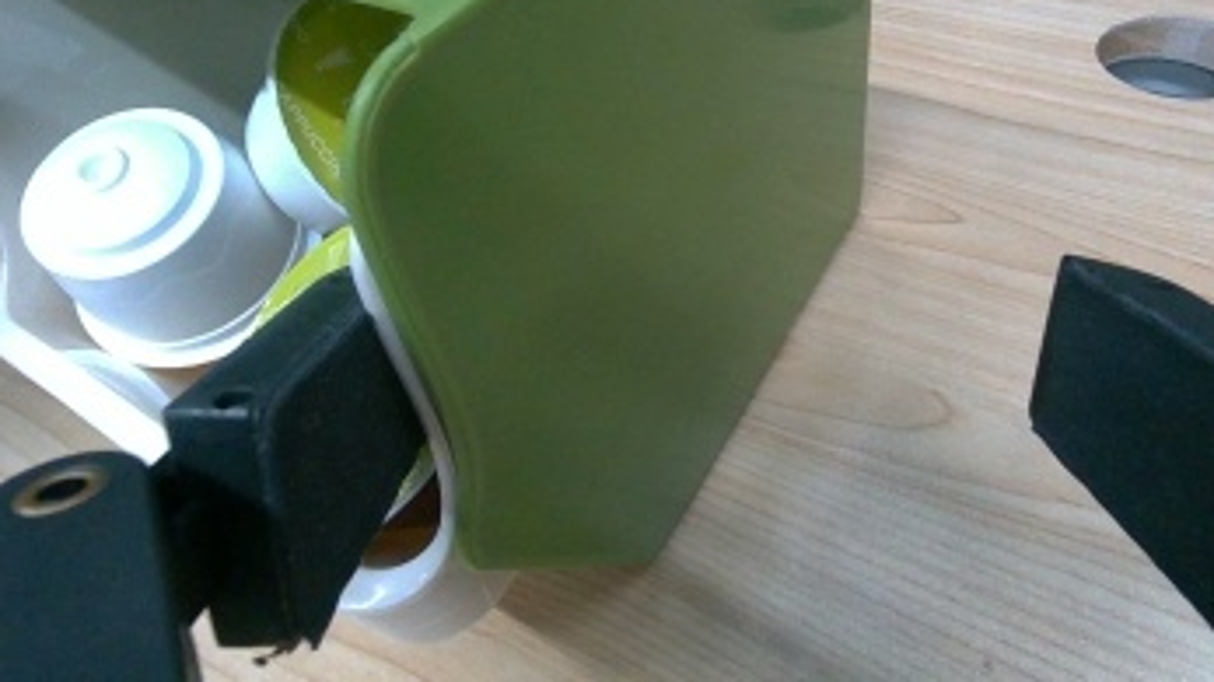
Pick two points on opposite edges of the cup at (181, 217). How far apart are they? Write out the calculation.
True size ≈ 4.1 cm
Opposite edges: (74, 303), (247, 166)
Apparent size = √((247 − 74)² + (303 − 166)²) = 221 px
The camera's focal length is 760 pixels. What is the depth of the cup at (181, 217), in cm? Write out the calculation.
Distance from the camera = focal length × true size ÷ apparent size = 760 × 4.1 ÷ 221 = 14.1 cm
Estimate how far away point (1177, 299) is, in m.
0.080
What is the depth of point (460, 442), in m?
0.078
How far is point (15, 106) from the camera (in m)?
0.151
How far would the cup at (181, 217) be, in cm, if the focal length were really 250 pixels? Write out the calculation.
Distance from the camera = focal length × true size ÷ apparent size = 250 × 4.1 ÷ 221 = 4.6 cm
